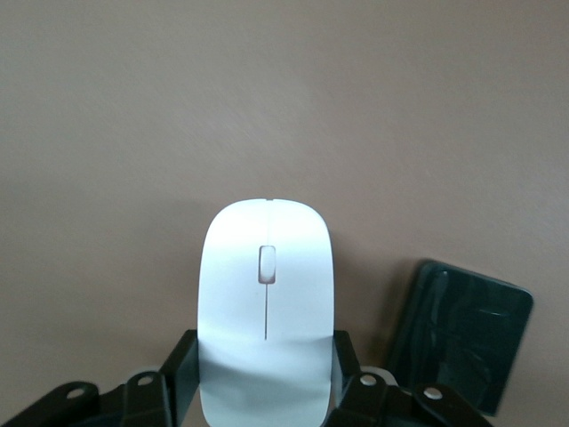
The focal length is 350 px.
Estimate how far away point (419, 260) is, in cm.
22.6
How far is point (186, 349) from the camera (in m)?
0.138
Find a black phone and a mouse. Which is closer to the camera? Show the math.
Black phone: pixel (458, 334), depth ≈ 21.1 cm
Mouse: pixel (264, 293), depth ≈ 14.3 cm
Depths: 14.3 < 21.1
Answer: mouse
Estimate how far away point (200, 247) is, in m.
0.227
